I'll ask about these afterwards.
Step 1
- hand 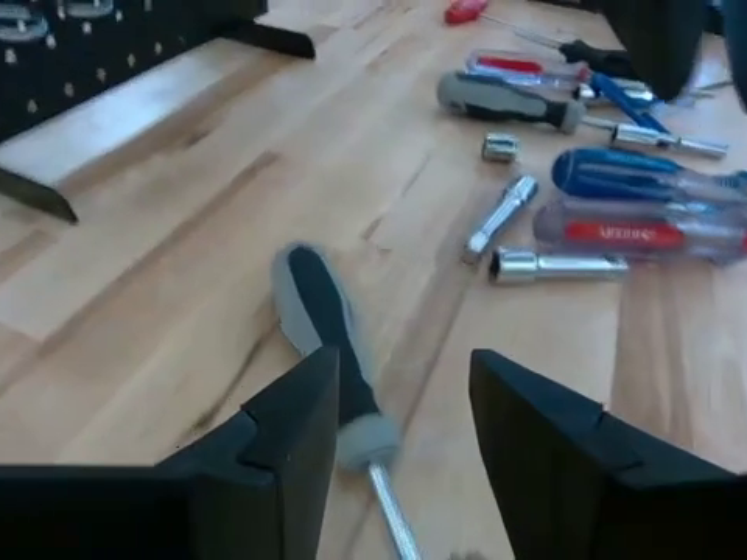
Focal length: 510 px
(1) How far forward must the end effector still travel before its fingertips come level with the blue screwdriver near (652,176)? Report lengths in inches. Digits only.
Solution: 7.4
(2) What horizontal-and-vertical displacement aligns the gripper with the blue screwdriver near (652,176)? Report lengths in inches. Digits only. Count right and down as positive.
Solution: (6.1, -0.7)
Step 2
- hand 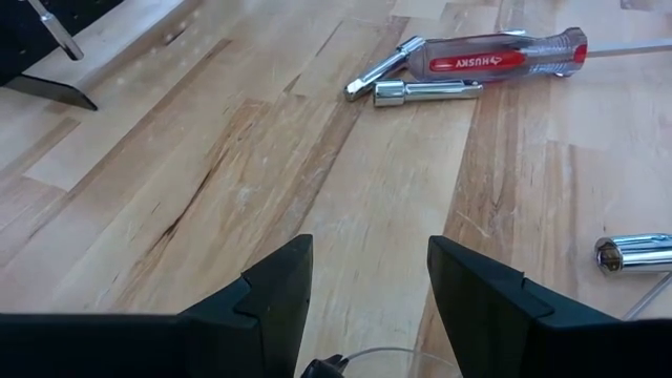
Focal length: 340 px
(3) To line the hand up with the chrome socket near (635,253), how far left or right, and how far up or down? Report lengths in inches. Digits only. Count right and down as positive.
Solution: (4.5, 0.7)
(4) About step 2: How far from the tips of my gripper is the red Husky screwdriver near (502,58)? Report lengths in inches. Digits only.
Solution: 6.9
